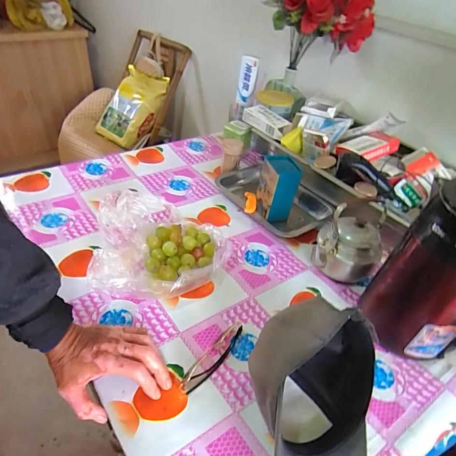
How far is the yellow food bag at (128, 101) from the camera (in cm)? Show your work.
Edges: (150, 74), (116, 145)
True size ~ 37.0 cm
Size in pixels = sqrt((150 - 116)**2 + (145 - 74)**2) = 79 px
Focal length ~ 340 px
Depth = focal length * true size / size in pixels = 340 * 37.0 / 79 = 159.2 cm
